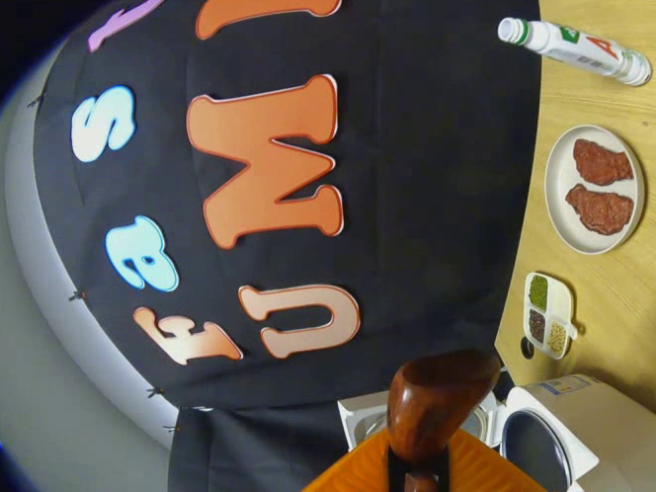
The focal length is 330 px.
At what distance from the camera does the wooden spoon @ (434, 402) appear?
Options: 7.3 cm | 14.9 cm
7.3 cm
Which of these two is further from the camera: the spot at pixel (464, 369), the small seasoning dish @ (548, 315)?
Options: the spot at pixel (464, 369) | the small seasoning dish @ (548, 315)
the small seasoning dish @ (548, 315)
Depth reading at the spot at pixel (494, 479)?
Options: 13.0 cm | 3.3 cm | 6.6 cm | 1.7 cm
6.6 cm
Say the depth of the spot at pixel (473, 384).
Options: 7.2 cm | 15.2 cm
7.2 cm
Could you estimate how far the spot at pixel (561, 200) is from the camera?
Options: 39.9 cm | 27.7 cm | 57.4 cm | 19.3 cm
39.9 cm
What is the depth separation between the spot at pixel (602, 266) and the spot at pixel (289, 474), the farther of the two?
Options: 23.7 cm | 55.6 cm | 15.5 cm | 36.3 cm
55.6 cm
